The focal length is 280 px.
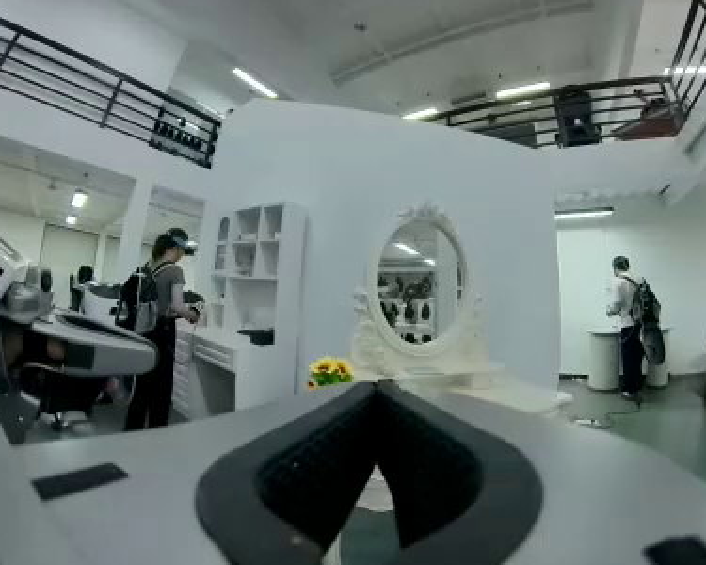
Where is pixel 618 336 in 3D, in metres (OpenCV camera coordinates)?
(3.175, 0.760, 2.668)

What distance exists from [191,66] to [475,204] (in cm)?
609.8

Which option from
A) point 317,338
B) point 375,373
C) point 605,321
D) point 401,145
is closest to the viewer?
point 375,373

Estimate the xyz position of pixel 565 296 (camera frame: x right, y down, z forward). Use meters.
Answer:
(2.961, 0.273, 3.429)

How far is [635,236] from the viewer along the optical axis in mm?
2864

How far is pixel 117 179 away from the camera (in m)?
2.925

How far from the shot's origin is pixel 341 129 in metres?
2.285

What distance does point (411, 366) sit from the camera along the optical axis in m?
1.225

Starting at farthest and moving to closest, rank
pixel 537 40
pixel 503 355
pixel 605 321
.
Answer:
pixel 537 40
pixel 605 321
pixel 503 355

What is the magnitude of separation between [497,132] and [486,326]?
299.8 cm

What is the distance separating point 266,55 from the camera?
4.549m

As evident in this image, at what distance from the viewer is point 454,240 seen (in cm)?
130.3

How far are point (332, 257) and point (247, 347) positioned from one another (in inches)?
36.40

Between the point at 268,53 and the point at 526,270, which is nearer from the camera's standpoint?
the point at 526,270

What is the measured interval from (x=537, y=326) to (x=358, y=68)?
6272mm

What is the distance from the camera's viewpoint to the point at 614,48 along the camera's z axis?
105.58 inches

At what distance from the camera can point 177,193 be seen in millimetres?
3468

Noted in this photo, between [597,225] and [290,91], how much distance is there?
6.198 meters

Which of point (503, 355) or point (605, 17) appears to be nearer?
point (503, 355)

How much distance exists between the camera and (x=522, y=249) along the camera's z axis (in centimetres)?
142.8

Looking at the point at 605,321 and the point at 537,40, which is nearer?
the point at 605,321

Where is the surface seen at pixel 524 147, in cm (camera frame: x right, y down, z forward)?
(102.5, -79.0, 141.8)

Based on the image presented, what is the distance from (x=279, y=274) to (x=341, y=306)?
0.549 metres
